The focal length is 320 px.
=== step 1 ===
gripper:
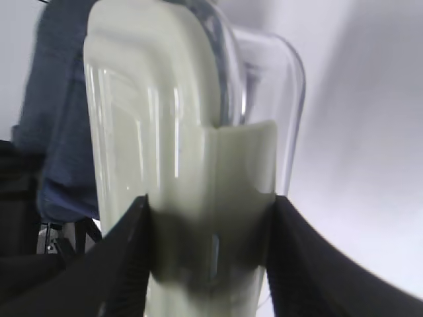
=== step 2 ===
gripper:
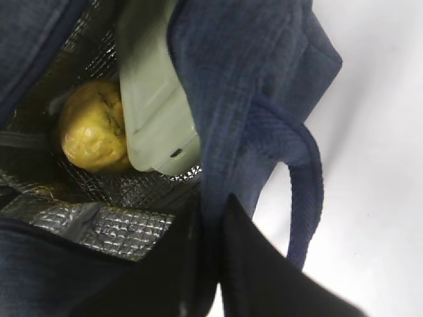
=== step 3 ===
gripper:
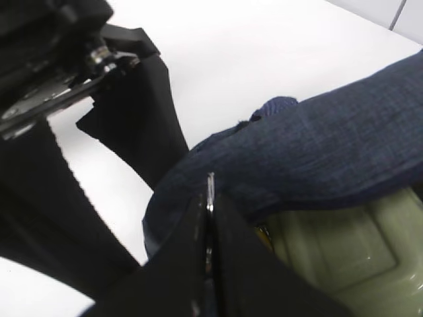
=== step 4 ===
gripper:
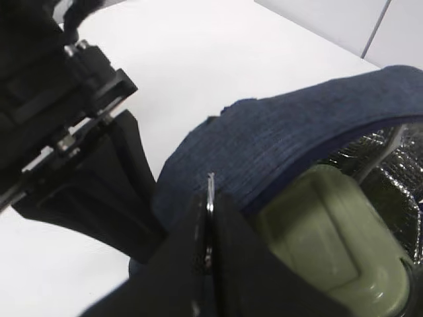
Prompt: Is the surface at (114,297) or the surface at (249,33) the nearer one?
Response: The surface at (114,297)

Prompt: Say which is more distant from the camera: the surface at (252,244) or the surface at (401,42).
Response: The surface at (401,42)

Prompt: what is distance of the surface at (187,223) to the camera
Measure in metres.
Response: About 0.093 meters

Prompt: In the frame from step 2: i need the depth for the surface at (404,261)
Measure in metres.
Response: About 0.245 meters

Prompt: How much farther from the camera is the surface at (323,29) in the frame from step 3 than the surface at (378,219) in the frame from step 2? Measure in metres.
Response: 0.288 meters

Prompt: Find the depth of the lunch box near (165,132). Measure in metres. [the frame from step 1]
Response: About 0.102 meters

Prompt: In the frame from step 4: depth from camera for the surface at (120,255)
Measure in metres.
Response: About 0.329 meters

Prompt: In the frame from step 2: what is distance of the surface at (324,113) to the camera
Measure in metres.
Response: About 0.270 meters

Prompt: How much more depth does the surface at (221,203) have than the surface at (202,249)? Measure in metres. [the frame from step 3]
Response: About 0.021 meters

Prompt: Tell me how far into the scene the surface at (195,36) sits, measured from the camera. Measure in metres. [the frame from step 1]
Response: About 0.095 meters

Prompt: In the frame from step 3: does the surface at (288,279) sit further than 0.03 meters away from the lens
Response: Yep

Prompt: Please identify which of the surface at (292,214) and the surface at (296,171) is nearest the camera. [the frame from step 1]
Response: The surface at (292,214)

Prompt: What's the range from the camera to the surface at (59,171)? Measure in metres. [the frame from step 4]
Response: About 0.145 meters

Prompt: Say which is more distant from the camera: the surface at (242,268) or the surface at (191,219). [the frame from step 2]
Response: The surface at (191,219)

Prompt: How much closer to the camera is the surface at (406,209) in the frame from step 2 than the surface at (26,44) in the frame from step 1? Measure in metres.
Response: 0.542 meters

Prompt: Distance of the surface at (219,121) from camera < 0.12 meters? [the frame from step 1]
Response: Yep

